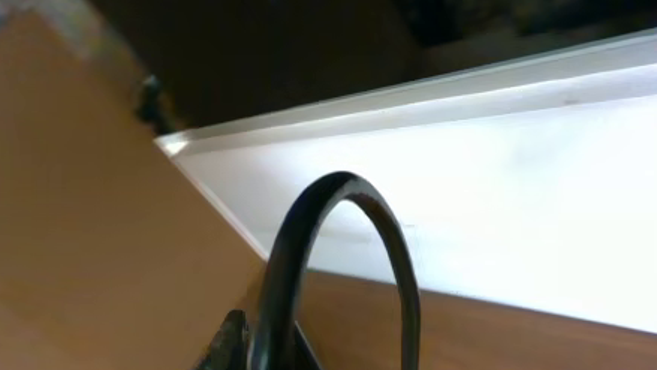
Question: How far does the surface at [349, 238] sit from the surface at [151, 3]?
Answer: The distance is about 0.527 m.

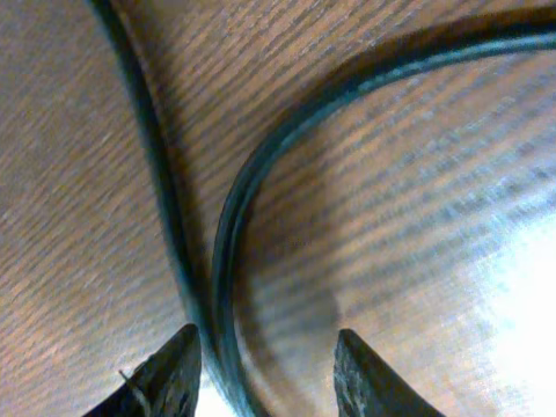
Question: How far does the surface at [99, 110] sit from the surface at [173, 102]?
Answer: The distance is about 0.022 m.

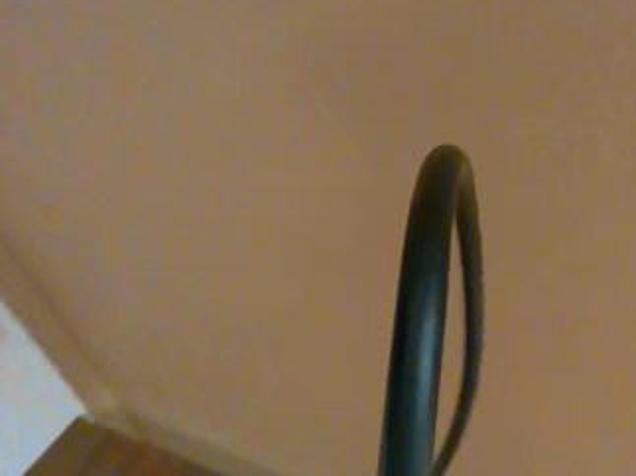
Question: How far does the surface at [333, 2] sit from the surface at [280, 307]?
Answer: The distance is about 0.207 m.

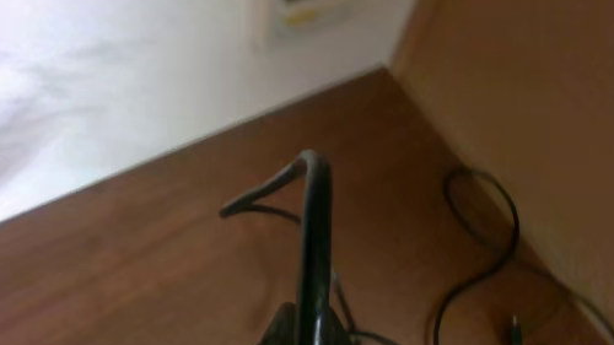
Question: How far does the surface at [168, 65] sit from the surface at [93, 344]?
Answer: The distance is about 0.291 m.

